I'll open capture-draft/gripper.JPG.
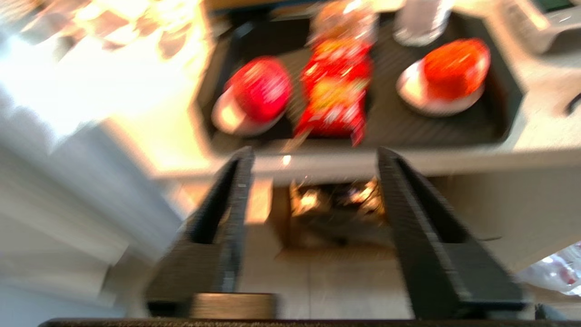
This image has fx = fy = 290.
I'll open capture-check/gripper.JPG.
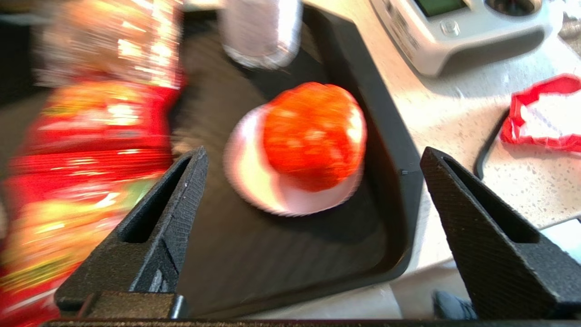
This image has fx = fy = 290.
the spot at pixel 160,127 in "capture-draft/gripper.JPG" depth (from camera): 45.1 cm
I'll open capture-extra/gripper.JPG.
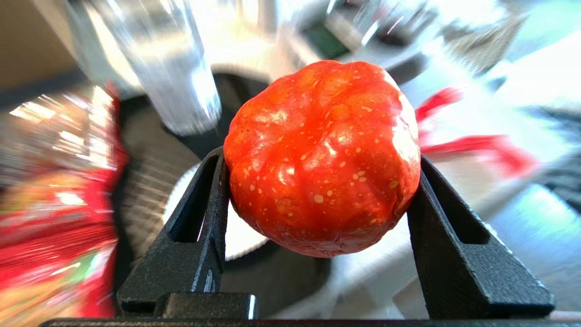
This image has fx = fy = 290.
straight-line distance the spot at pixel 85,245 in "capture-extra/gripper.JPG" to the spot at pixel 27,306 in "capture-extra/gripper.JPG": 4.7 cm
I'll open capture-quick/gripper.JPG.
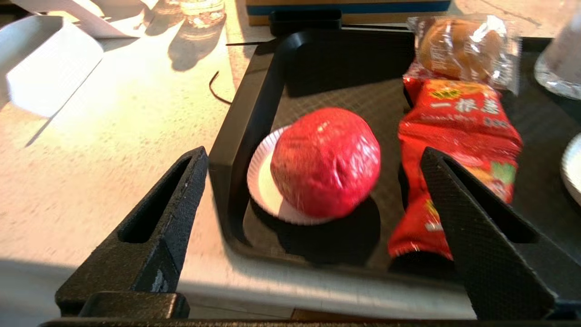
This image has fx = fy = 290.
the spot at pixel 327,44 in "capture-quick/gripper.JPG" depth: 36.0 cm
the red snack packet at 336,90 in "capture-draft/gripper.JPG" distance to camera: 37.7 cm
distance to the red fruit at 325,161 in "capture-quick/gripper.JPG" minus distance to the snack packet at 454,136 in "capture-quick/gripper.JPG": -5.1 cm
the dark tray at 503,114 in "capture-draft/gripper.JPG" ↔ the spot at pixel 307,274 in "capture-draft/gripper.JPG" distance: 94.0 cm
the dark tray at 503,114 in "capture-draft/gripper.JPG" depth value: 35.7 cm
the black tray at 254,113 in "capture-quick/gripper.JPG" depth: 27.7 cm
